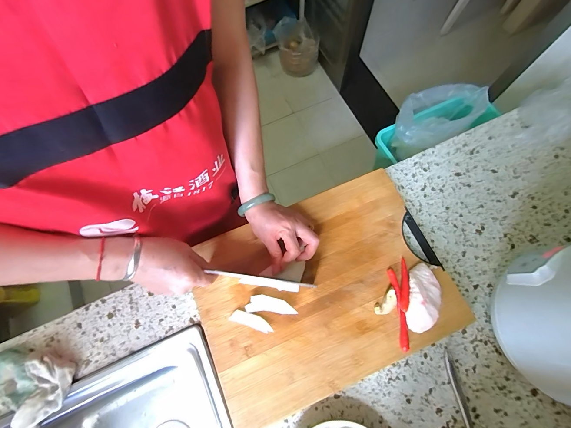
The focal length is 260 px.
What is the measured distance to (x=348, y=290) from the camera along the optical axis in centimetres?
42.6

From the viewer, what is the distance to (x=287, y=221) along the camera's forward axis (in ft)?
1.314

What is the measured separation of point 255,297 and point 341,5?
4.974ft

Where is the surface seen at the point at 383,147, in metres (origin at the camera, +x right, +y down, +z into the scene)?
(0.227, -0.154, 0.609)

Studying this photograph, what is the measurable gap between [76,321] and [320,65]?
65.44 inches

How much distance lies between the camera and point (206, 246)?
448mm

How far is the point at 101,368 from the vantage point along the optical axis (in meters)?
0.422

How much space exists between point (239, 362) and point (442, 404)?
0.312 meters

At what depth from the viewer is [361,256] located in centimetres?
44.7

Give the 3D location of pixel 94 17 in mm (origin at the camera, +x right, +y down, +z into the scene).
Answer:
(-105, -108, 144)

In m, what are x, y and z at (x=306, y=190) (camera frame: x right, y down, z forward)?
(0.108, -0.124, 1.375)

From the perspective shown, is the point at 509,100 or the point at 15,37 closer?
the point at 15,37

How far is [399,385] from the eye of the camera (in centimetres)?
40.6

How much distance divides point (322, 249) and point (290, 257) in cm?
7.7

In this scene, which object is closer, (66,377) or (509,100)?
(66,377)

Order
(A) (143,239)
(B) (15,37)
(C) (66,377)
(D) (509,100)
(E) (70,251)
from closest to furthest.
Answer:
1. (B) (15,37)
2. (E) (70,251)
3. (A) (143,239)
4. (C) (66,377)
5. (D) (509,100)

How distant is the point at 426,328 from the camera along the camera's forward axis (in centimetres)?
39.7

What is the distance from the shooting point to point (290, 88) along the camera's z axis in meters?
1.508

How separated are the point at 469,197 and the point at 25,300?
149.8cm

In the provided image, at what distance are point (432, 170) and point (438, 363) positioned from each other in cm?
34.1

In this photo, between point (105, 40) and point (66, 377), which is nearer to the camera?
point (105, 40)

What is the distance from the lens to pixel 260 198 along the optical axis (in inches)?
16.69

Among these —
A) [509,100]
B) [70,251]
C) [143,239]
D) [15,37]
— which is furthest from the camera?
[509,100]
